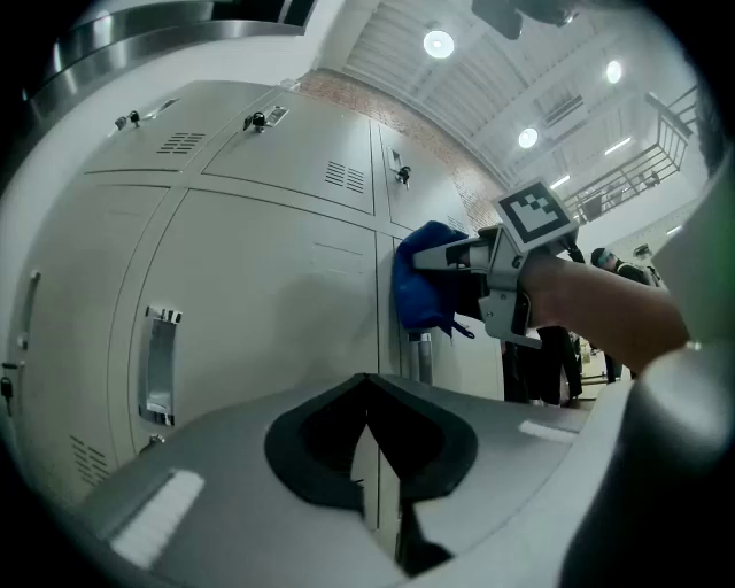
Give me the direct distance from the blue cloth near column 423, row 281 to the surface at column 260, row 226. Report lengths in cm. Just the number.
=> 21.0
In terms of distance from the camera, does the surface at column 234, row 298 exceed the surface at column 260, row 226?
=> no
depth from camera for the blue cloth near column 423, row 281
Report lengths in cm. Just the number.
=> 21.8
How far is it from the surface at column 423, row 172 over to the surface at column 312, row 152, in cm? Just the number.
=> 30.8
